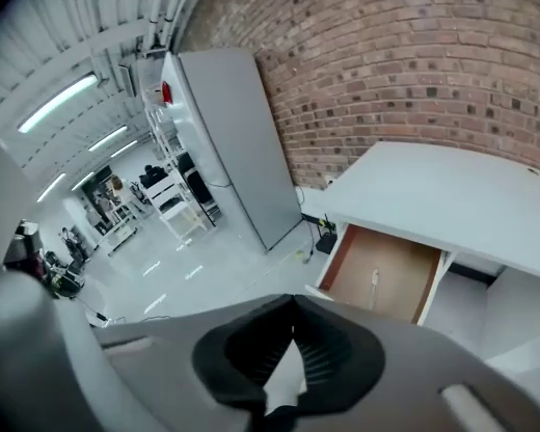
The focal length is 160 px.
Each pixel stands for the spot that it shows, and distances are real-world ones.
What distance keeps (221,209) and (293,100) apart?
1.086 metres

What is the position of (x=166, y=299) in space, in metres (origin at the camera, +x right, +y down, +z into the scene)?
(-1.056, 0.820, 1.346)

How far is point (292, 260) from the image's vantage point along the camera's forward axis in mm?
1222

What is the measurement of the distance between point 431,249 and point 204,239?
7.045ft

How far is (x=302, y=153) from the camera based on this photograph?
1.143m

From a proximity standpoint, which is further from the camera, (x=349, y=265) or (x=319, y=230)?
(x=319, y=230)

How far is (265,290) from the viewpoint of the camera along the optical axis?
1089 mm

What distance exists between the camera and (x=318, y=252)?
117.8 centimetres

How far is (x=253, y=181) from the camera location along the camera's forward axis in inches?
44.08

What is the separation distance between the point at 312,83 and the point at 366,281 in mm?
1057

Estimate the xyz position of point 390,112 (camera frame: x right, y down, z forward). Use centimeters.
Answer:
(55.6, -50.2, 52.9)

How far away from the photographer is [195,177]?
1.946 m

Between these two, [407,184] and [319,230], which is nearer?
[407,184]

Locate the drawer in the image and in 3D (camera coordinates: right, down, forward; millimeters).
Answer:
[381, 274], at (342, 185, 393)

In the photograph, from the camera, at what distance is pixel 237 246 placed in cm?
162.1

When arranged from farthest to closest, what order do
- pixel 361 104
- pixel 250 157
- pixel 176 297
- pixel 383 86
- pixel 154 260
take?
1. pixel 154 260
2. pixel 176 297
3. pixel 250 157
4. pixel 361 104
5. pixel 383 86

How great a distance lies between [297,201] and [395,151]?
101.2cm

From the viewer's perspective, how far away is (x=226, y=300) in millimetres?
1128
